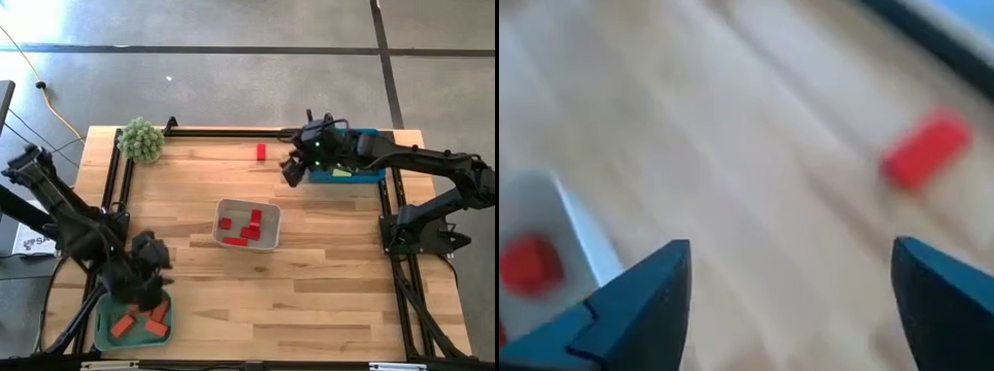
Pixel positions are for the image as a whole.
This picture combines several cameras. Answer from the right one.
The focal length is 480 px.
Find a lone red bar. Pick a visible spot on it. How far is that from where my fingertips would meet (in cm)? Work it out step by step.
Where the fingertips would meet: pixel (798, 258), depth ≈ 10.9 cm
Lone red bar: pixel (924, 148), depth ≈ 33.3 cm
Ahead = object depth - fingertip depth = 33.3 - 10.9 = 22.4 cm
Right of the fingertips ≈ 11.0 cm
Down from the fingertips ≈ -3.8 cm
Total distance = √(ahead² + right² + down²) = √(22.4² + 11.0² + (-3.8)²) = 25.2 cm
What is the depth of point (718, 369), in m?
0.31
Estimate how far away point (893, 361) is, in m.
0.29
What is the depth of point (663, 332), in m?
0.08
